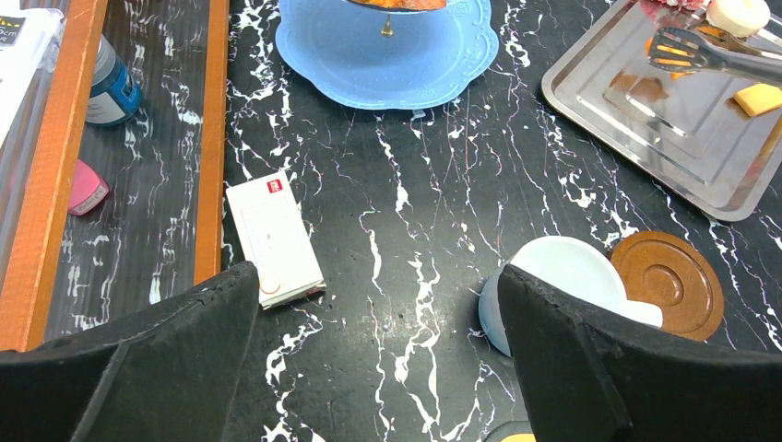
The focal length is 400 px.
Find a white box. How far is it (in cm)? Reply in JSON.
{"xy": [267, 216], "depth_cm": 34.6}
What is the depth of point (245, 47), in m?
0.463
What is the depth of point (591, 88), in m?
0.469
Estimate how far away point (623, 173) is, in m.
0.429
